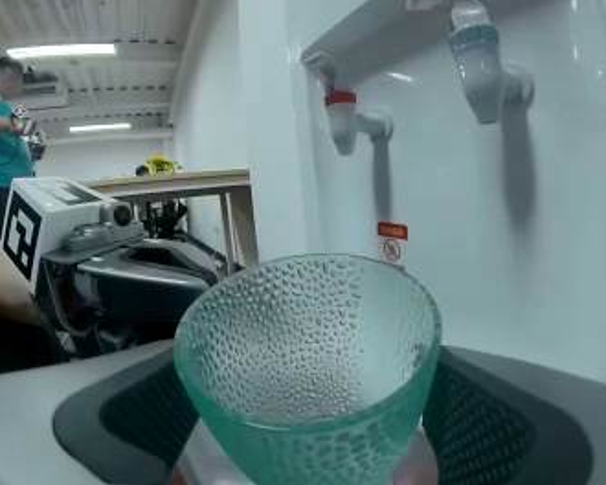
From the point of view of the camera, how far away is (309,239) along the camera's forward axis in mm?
304

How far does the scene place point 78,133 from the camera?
13.025 ft

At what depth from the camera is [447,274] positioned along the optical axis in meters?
0.19

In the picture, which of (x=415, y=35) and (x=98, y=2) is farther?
(x=98, y=2)

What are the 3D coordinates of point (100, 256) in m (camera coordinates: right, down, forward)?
(-0.144, 0.013, 0.174)

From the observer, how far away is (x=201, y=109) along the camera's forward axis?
106.37 inches

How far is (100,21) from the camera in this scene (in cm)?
222.8

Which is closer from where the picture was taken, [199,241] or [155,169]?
[155,169]

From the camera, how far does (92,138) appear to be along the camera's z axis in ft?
13.54

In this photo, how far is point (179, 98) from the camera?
13.223 ft

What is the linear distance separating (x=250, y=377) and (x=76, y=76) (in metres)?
5.33

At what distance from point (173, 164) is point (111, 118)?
14.132 ft

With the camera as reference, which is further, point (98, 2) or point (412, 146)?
point (98, 2)

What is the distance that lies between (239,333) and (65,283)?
16.2cm

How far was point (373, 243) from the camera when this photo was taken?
0.842 ft

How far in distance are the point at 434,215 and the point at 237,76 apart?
189.7 centimetres

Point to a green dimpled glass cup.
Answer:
(309, 375)

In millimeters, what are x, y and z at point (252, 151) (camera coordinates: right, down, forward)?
(-180, -317, 925)
